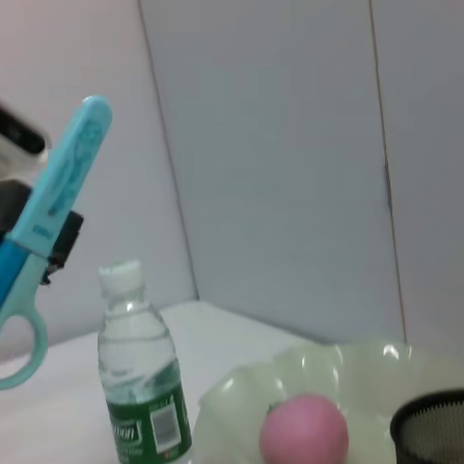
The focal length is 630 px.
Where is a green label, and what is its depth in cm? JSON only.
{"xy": [153, 431], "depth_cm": 46.3}
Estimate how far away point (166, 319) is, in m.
0.889
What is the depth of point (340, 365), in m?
0.557
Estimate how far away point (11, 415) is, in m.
0.665
